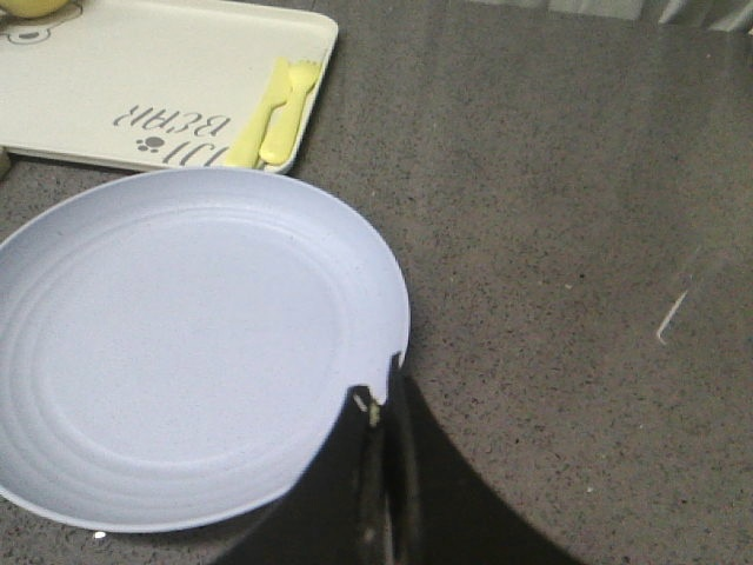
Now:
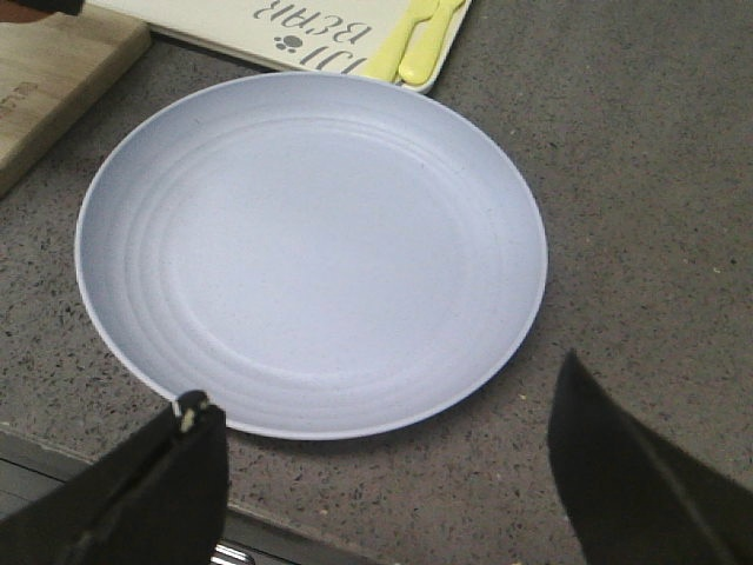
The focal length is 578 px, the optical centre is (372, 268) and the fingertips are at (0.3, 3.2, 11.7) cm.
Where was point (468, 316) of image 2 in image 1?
[348, 371]
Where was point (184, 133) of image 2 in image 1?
[47, 247]
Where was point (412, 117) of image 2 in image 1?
[274, 195]
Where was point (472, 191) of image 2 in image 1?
[339, 254]
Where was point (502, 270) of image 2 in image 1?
[374, 322]
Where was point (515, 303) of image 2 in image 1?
[388, 350]
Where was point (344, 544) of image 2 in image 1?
out of view
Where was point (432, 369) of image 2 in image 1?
[318, 429]
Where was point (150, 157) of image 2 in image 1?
[12, 275]
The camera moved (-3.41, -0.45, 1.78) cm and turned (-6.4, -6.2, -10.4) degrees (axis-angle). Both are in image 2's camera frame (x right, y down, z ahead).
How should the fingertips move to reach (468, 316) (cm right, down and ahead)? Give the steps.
Match in image 1: (348, 371)
Lens distortion: small
Corrected for the turn = (348, 371) rotated by (6.4, 6.2, 10.4) degrees = (398, 305)
Shift in x = 398 − 468 = -70 px
Pixels from centre = 398 − 372 = 26 px
Depth = (focal length × move right − pixels from centre × move ahead) / shift = (578 × (-3.41) − 26 × 1.78) / (-70) = (-1970.98 − 46.28) / (-70) = -2017.26 / (-70) = 28.8 cm
Right of the camera = (x − centre x) × depth / focal length = (468 − 372) × 28.8 / 578 = 4.8 cm
Down from the camera = (y − centre y) × depth / focal length = (316 − 268) × 28.8 / 578 = 2.4 cm
Offset = (right, down, depth) − fingertips = (4.8, 2.4, 28.8) − (0.3, 3.2, 11.7) = (4.5, -0.8, 17.1) cm
Would closing now pinch that exact spot? no
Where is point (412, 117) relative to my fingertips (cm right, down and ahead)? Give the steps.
Match in image 1: (274, 195)
Lens distortion: small
Corrected for the turn = (274, 195) rotated by (6.4, 6.2, 10.4) degrees = (356, 119)
Shift in x = 356 − 412 = -56 px
Pixels from centre = 356 − 372 = -16 px
Depth = (focal length × move right − pixels from centre × move ahead) / shift = (578 × (-3.41) − (-16) × 1.78) / (-56) = (-1970.98 − (-28.48)) / (-56) = -1942.5 / (-56) = 34.7 cm
Right of the camera = (x − centre x) × depth / focal length = (412 − 372) × 34.7 / 578 = 2.4 cm
Down from the camera = (y − centre y) × depth / focal length = (117 − 268) × 34.7 / 578 = -9.1 cm
Offset = (right, down, depth) − fingertips = (2.4, -9.1, 34.7) − (0.3, 3.2, 11.7) = (2.1, -12.3, 23.0) cm
Would closing now pinch that exact spot? no
